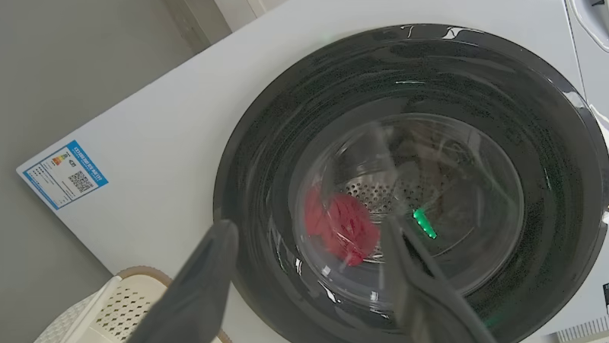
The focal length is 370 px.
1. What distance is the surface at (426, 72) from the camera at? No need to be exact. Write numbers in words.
three hundred sixty-two millimetres
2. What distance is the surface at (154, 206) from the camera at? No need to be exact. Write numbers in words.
four hundred ninety-eight millimetres
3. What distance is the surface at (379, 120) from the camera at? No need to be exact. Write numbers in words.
four hundred twenty-three millimetres
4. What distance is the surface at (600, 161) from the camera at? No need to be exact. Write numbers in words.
three hundred sixty-seven millimetres
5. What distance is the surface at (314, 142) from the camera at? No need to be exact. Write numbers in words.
four hundred twenty-nine millimetres
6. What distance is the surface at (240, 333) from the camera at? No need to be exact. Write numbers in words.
six hundred one millimetres
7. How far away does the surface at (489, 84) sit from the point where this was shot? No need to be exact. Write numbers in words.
three hundred fifty-seven millimetres
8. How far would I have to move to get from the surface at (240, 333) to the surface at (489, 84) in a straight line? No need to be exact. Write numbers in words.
five hundred five millimetres
